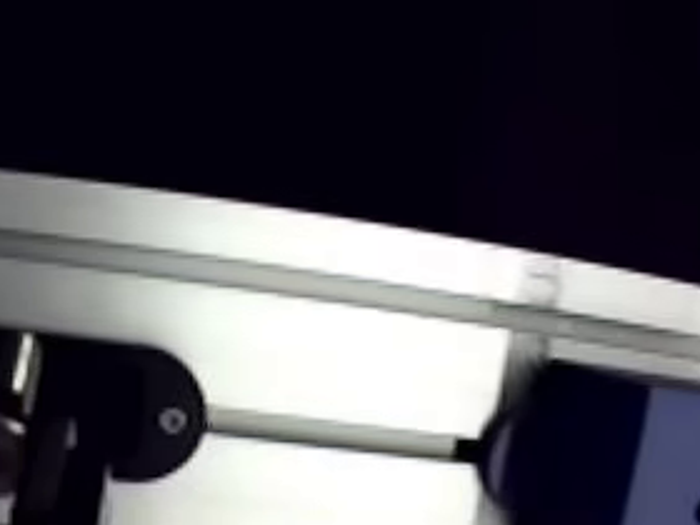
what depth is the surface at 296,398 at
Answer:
Estimated at 0.324 metres.
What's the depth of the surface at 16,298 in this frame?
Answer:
Close to 0.300 metres.
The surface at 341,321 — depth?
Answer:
Looks like 0.327 metres.
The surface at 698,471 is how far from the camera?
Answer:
Somewhere near 0.285 metres.
